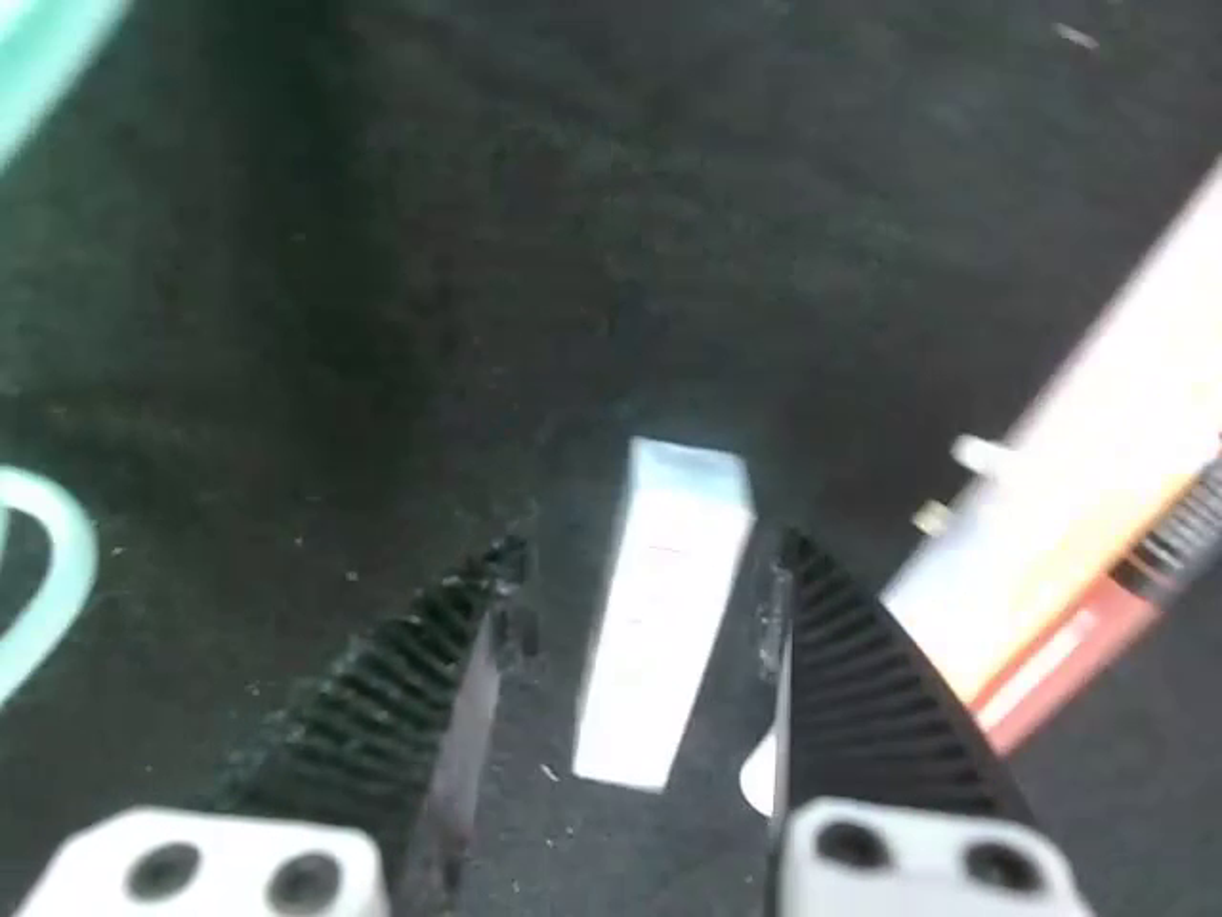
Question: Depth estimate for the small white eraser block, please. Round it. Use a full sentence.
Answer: From where the picture was taken, the small white eraser block is about 5 inches away.

